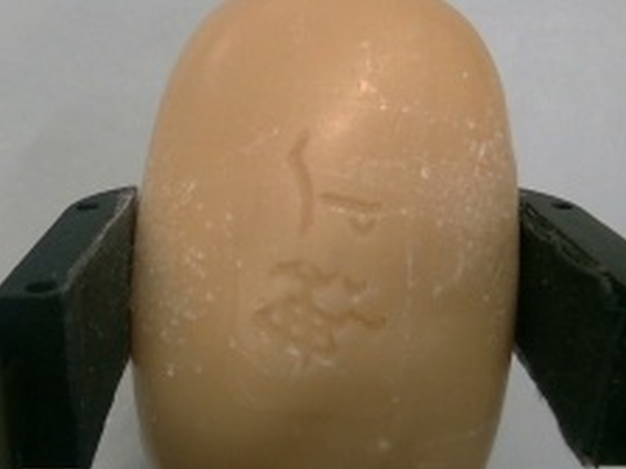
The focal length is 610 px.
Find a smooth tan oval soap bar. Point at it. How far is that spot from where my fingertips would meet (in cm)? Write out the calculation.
Where the fingertips would meet: at (306, 219), depth ≈ 10.8 cm
Smooth tan oval soap bar: at (325, 238), depth ≈ 8.0 cm
Forward = object depth − fingertip depth = 8.0 − 10.8 = -2.8 cm
Right of the fingertips ≈ 0.1 cm
Down from the fingertips ≈ 0.4 cm
Total distance = √(forward² + right² + down²) = √((-2.8)² + 0.1² + 0.4²) = 2.8 cm
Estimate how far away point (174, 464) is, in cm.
8.8
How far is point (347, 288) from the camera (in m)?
0.080
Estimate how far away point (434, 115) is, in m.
0.085
